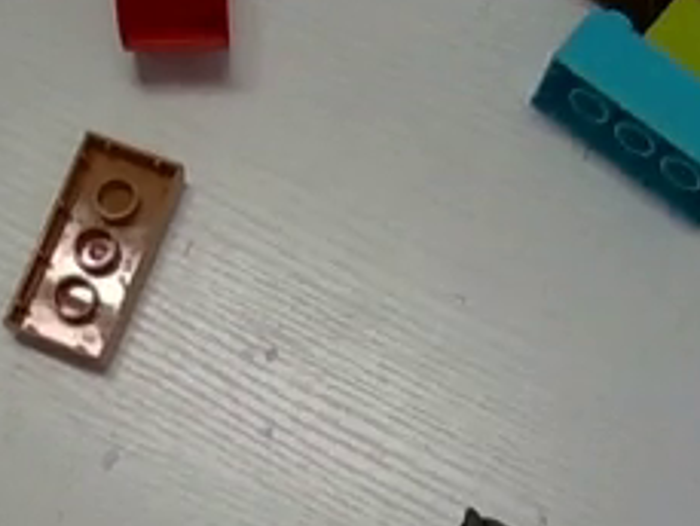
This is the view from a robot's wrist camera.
If pixel rows were numbered from the bottom of the photo upward, which of the blue plastic brick @ 692,148 or the brown lego @ 96,255 would sit on a higher-numbered row?
the blue plastic brick
Would it be wrong to say the brown lego @ 96,255 is in the right half of the picture?
yes
After turning the image 90 degrees counterclockwise, is the brown lego @ 96,255 above or below the blue plastic brick @ 692,148?
below
